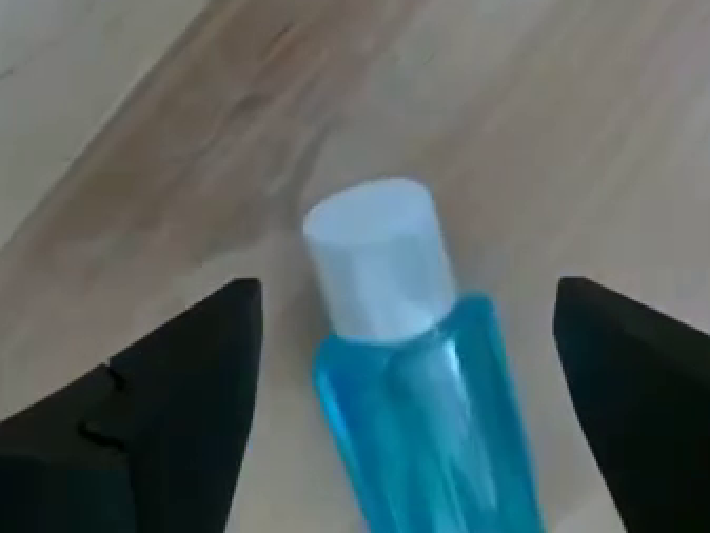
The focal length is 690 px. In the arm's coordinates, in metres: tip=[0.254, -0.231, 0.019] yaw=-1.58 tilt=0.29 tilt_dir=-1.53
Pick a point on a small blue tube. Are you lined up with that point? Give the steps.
Small blue tube: pixel (407, 365)
Spot straight below the gripper: (383, 272)
Offset right in the image ≈ 0.005 m
Offset up in the image ≈ -0.020 m
Image right, in the arm's axes = (cos(yaw), sin(yaw)) = (cos(-1.58), sin(-1.58)) = (-0.009, -1.000)
Image up, in the arm's axes = (-sin(yaw), cos(yaw)) = (1.000, -0.009)
Move = offset right × image right + offset up × image up = 0.005 × (-0.009, -1.000) + (-0.020) × (1.000, -0.009) = (-0.020, -0.005) m
Goal = tip + move = (0.254, -0.231) + (-0.020, -0.005) = (0.234, -0.236) m
Distance to move = √((-0.020)² + (-0.005)²) = 0.021 m
Lined up (within 0.02 m)? 0.021 ≥ 0.02, so no
